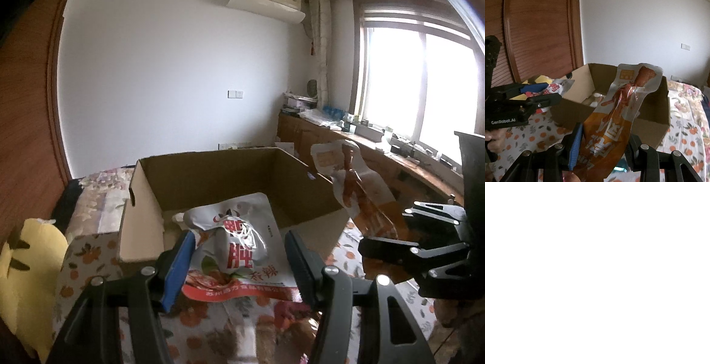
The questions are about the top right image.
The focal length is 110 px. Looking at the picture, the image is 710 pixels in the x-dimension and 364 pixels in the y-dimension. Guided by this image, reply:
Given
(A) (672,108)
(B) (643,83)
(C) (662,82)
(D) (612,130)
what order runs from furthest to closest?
(A) (672,108), (C) (662,82), (B) (643,83), (D) (612,130)

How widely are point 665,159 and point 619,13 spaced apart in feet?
6.817

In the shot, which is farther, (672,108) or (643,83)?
(672,108)

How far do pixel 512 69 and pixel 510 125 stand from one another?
76.1 cm

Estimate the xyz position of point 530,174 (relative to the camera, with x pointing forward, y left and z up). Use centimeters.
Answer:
(4.6, 4.4, -5.3)

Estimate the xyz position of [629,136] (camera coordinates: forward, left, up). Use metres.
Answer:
(0.089, -0.028, -0.040)

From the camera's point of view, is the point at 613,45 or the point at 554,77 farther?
the point at 613,45

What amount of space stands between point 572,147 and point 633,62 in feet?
6.704

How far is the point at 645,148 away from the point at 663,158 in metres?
0.017

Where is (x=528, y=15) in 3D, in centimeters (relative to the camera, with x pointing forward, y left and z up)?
(59.0, 53.9, 59.6)

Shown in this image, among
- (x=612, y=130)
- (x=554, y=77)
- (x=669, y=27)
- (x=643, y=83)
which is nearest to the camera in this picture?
(x=612, y=130)

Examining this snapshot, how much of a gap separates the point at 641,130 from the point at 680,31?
1.939 metres

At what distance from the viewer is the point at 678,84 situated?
0.986m

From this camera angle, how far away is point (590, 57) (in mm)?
2284

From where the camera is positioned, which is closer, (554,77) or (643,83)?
(643,83)

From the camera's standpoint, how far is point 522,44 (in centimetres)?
64.3

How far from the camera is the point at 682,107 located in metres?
0.729

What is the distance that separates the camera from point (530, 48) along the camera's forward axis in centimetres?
72.1

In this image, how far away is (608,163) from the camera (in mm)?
83

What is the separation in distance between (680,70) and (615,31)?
1.340 m

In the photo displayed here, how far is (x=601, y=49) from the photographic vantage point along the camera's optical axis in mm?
2077

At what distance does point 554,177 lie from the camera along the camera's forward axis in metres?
0.045

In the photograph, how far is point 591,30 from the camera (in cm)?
196.4
